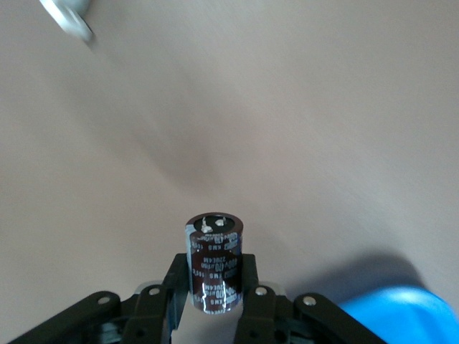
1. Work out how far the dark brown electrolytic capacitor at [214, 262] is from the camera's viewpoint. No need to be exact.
Approx. 14 cm
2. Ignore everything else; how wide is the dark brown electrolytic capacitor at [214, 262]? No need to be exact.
Approx. 3 cm
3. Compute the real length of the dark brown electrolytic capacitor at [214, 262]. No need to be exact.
Approx. 5 cm
